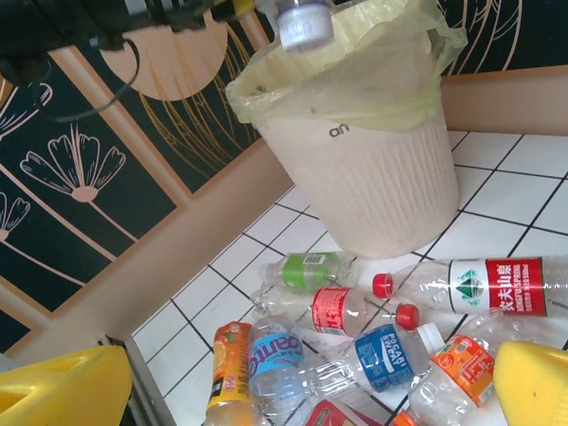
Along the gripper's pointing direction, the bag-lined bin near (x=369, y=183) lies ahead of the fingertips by 37 cm.
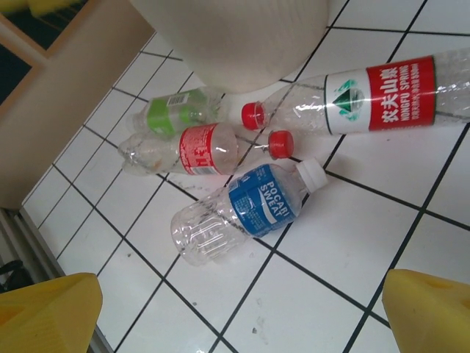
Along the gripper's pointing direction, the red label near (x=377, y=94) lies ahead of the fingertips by 20 cm.
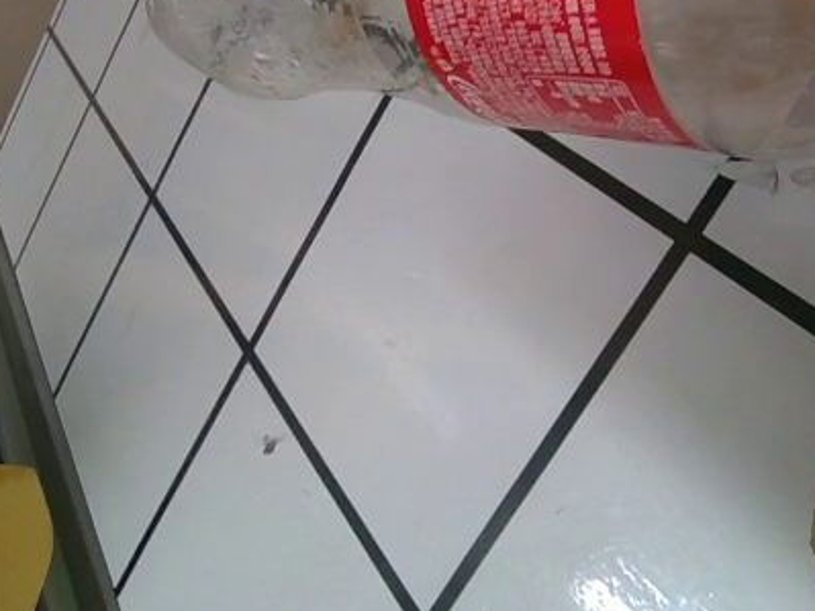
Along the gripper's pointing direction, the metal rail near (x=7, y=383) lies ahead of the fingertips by 23 cm.
